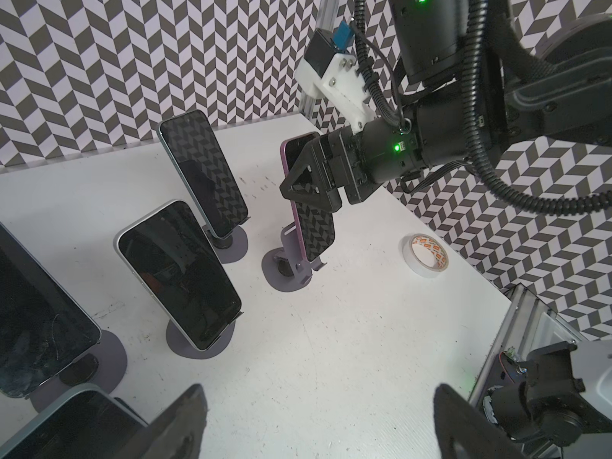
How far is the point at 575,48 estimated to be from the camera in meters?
0.161

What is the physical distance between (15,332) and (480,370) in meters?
0.583

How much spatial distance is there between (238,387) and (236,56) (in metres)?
0.618

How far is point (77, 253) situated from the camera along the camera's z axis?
1.217ft

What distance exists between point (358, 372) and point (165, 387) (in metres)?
0.249

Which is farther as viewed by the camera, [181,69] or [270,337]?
[181,69]

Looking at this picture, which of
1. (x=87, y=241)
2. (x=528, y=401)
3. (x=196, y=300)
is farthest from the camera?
(x=87, y=241)

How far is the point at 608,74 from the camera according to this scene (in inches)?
5.70

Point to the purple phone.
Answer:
(311, 206)

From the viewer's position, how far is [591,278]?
465 mm

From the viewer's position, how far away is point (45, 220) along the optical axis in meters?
0.391

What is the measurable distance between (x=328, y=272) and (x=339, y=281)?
0.023 meters

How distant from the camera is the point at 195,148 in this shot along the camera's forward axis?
34.1cm

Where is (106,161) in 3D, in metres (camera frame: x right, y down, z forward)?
(-0.356, -0.109, 0.485)

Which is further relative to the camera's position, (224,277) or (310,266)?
(310,266)

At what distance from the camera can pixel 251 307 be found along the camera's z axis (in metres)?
0.379

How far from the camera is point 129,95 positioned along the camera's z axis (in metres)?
0.507

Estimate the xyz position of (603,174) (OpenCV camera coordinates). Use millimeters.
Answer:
(496, -87, 418)
